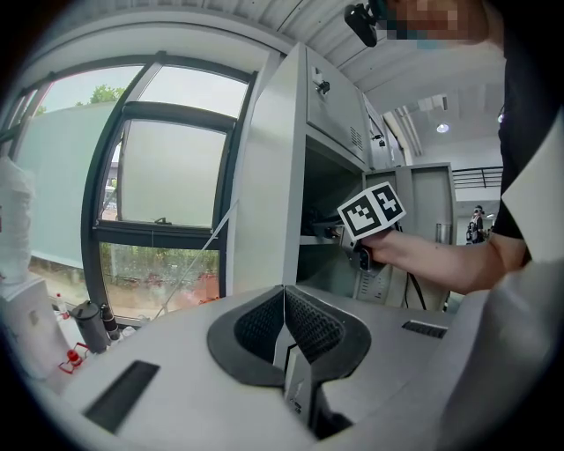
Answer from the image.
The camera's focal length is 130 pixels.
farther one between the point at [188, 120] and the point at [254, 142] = The point at [188, 120].
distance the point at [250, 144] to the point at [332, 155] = 376 millimetres.
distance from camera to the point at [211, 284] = 898 millimetres.
